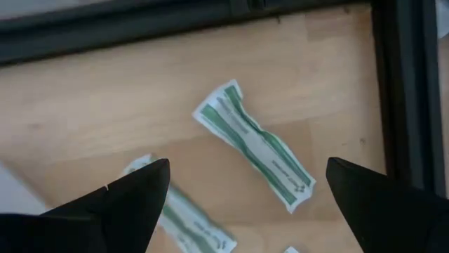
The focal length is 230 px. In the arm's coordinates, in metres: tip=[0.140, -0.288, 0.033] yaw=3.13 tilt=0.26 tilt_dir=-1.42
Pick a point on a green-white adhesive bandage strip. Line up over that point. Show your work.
Green-white adhesive bandage strip: pixel (220, 113)
Spot straight below the gripper: (244, 151)
Offset right in the picture ≈ -0.015 m
Offset up in the picture ≈ 0.024 m
Picture right, in the arm's axes = (cos(yaw), sin(yaw)) = (cos(3.13), sin(3.13)) = (-1.000, 0.012)
Picture up, in the arm's axes = (-sin(yaw), cos(yaw)) = (-0.012, -1.000)
Move = offset right * picture right + offset up * picture up = -0.015 * (-1.000, 0.012) + 0.024 * (-0.012, -1.000) = (0.015, -0.024) m
Goal = tip + move = (0.140, -0.288) + (0.015, -0.024) = (0.155, -0.312) m
Distance to move = sqrt(0.015^2 + (-0.024)^2) = 0.028 m
Lined up before moving (within 0.02 m)? 0.028 >= 0.02, so no
